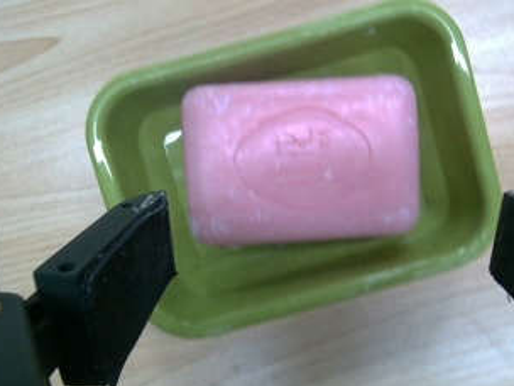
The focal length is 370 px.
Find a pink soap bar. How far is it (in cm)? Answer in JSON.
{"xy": [301, 158], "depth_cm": 11.1}
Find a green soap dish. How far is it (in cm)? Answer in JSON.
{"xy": [469, 127], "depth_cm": 12.1}
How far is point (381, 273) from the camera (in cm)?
12.4
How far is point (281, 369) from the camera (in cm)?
16.3
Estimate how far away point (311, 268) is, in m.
0.143
